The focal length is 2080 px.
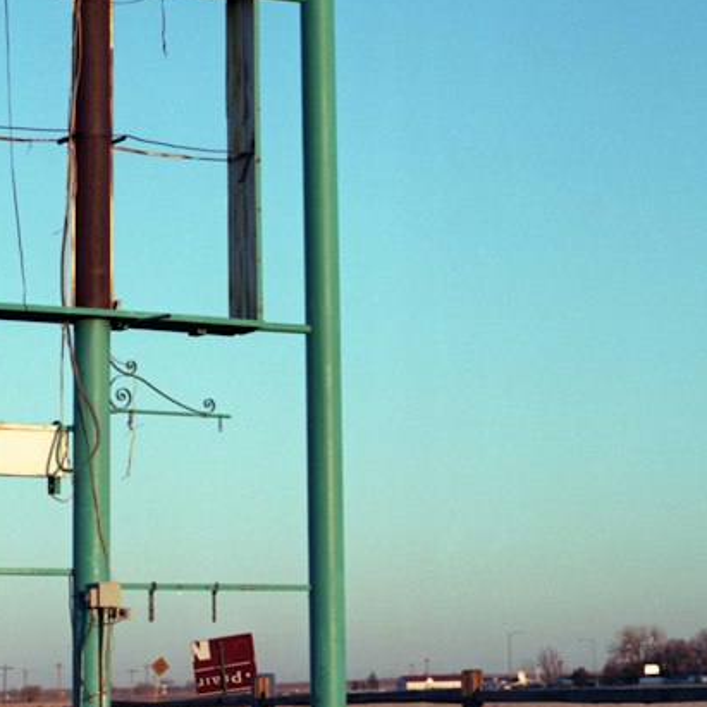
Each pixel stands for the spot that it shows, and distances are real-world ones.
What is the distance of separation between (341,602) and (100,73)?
4268mm

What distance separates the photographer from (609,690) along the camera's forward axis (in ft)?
55.3

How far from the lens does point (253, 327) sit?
15.3m

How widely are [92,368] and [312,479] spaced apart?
1.83 metres

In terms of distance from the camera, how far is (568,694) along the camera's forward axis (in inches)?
648

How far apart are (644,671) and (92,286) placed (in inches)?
2489

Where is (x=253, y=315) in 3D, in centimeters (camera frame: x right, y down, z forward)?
(-74, -28, 1537)

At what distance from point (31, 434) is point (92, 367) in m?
0.64

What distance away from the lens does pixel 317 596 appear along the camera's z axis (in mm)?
15468

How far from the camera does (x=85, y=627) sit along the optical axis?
1494 cm

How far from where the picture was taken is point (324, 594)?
15452 millimetres

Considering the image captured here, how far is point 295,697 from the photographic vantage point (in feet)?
58.8

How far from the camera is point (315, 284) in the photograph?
15577 millimetres

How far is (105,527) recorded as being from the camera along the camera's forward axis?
15.0 metres

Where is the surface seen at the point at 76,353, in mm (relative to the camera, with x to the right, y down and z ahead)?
(-2003, -3, 15085)

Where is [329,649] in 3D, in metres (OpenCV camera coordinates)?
(-0.18, 2.15, 15.39)

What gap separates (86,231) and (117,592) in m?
2.57

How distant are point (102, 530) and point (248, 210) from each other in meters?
2.61
